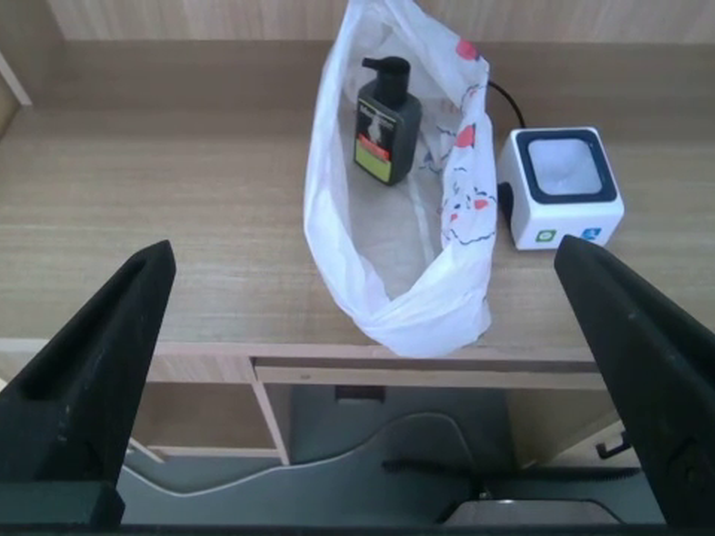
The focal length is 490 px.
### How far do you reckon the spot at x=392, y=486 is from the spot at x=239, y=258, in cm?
73.1 cm

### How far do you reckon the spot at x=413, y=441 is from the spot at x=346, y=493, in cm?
18.1 cm

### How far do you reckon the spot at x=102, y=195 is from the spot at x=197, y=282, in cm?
16.0 cm

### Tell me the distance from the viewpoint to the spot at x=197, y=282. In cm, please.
45.6 cm

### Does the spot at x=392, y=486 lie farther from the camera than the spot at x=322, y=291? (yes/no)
yes

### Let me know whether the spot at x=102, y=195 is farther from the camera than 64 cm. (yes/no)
no

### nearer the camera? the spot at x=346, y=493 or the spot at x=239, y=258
the spot at x=239, y=258

